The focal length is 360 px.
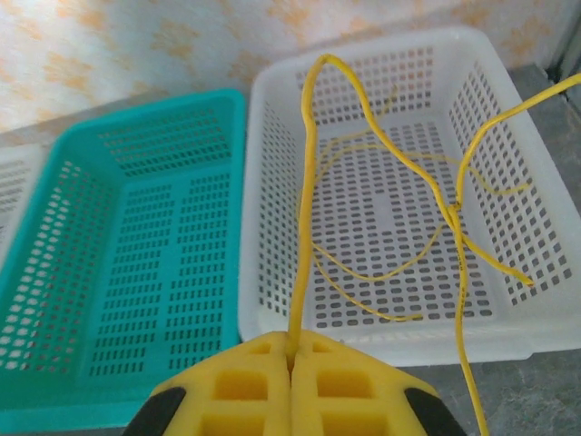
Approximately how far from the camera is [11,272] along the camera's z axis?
0.365 m

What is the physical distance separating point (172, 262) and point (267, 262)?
175mm

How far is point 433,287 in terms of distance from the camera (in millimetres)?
359

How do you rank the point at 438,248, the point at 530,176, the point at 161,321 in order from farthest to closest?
the point at 161,321 → the point at 438,248 → the point at 530,176

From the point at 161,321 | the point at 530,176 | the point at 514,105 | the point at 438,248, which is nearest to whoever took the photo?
the point at 530,176

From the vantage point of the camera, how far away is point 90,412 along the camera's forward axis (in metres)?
0.271

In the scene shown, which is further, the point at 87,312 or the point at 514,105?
the point at 87,312

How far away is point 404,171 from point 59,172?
0.429 meters

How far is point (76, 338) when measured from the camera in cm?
40.7

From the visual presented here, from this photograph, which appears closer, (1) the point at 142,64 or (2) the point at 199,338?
(2) the point at 199,338

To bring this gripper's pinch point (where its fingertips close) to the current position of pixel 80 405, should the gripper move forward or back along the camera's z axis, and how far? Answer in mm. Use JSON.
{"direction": "forward", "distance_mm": 183}

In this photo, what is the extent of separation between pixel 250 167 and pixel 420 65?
0.802 feet

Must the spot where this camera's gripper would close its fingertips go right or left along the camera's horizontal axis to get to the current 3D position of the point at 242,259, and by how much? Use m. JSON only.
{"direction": "left", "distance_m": 0.045}

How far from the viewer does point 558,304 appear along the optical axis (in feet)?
0.853

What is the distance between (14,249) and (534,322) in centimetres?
49.0

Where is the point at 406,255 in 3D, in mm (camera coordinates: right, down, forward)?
(121, 44, 383)

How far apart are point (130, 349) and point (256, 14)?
0.406m

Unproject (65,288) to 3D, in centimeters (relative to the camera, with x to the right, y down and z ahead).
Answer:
(-26.8, 8.6, 41.3)

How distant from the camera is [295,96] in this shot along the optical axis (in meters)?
0.453

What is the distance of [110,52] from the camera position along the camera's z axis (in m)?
0.416

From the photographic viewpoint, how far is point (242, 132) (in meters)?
0.388

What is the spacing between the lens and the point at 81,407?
0.275 metres

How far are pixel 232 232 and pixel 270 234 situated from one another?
4.1 centimetres

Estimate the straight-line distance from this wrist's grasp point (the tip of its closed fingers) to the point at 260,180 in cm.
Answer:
27.4

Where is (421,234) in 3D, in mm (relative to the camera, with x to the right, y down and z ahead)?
(139, 22, 387)

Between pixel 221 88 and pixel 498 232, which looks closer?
pixel 498 232

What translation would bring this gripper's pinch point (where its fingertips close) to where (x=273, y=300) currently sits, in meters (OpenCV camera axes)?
(-0.019, 0.041, 0.225)
